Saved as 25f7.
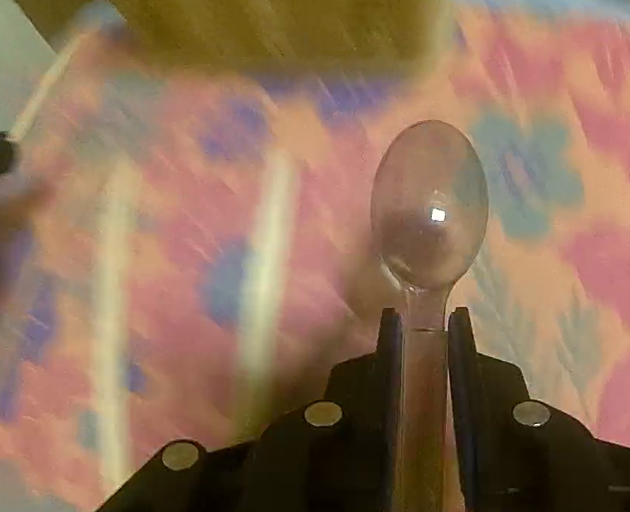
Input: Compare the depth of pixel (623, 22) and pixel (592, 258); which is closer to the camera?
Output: Pixel (592, 258)
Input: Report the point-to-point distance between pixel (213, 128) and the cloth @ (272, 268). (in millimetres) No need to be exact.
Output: 85 millimetres
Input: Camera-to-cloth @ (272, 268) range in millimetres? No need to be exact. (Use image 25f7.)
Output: 196 millimetres
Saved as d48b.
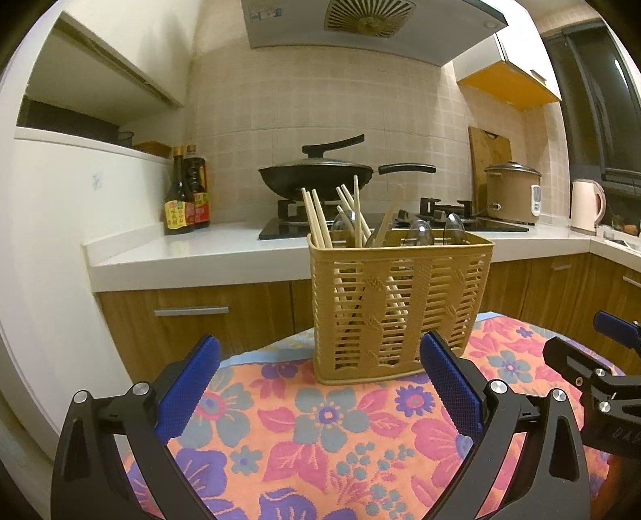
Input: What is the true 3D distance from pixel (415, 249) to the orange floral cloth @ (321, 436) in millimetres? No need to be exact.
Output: 176 millimetres
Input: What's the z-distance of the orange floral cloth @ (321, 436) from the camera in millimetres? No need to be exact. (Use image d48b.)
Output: 171 millimetres
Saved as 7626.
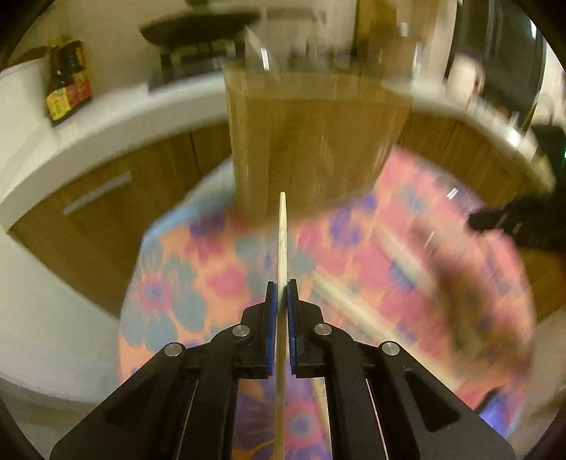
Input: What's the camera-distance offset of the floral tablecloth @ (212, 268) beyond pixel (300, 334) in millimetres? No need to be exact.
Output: 117 millimetres
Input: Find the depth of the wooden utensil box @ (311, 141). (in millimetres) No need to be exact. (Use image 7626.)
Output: 161 millimetres
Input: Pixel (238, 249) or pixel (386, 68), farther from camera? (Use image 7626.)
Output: Pixel (386, 68)
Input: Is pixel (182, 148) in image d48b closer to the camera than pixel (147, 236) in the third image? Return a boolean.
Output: False
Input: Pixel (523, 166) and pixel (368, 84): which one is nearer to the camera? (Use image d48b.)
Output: Pixel (523, 166)
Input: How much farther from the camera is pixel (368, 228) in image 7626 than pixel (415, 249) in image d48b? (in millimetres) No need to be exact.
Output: 44 millimetres
